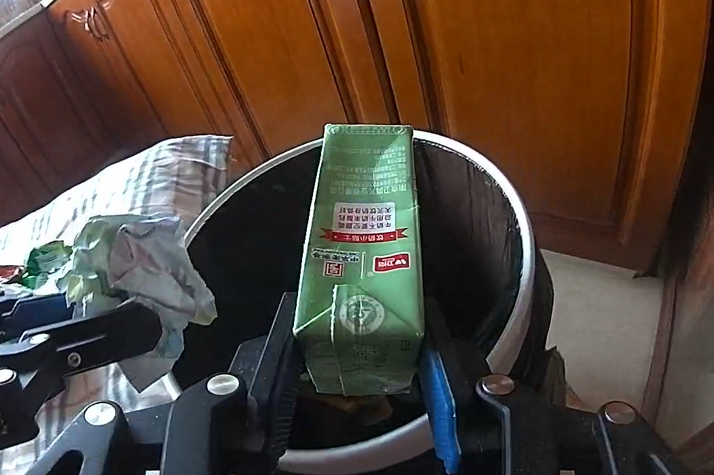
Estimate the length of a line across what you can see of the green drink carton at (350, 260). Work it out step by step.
Physical size ≈ 3.2 cm
Edges: (302, 260), (421, 260)
Size in pixels = 421 - 302 = 119 px
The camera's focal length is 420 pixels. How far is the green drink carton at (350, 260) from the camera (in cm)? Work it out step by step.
Depth = focal length · physical size / size in pixels = 420 · 3.2 / 119 = 11.3 cm
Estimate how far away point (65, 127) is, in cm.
131.5
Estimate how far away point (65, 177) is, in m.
1.358
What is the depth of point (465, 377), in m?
0.083
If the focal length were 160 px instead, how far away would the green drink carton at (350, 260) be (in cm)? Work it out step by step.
Depth = focal length · physical size / size in pixels = 160 · 3.2 / 119 = 4.3 cm
